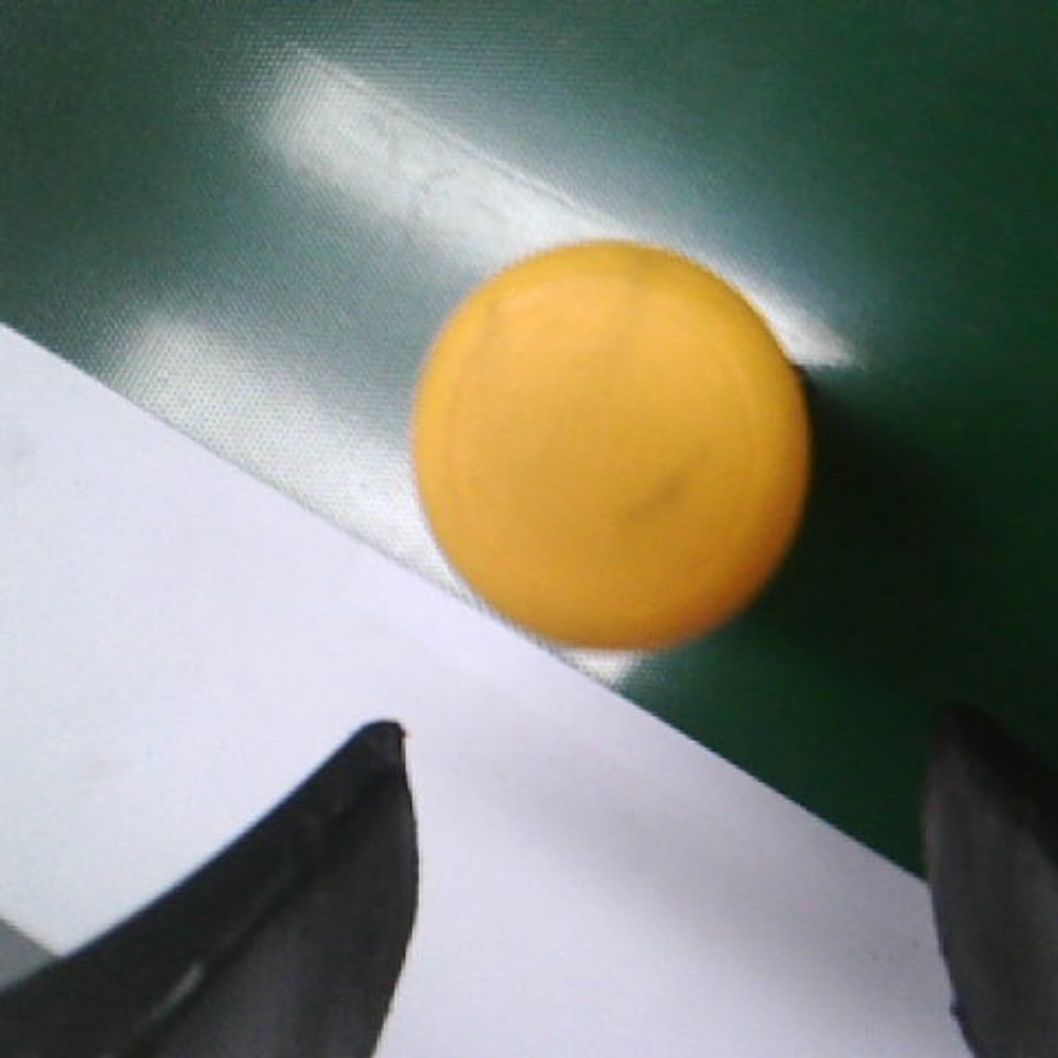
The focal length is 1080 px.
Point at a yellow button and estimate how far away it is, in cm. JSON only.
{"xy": [613, 452], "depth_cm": 9.5}
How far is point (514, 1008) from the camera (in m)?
0.26
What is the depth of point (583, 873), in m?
0.25
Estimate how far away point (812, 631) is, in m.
0.17
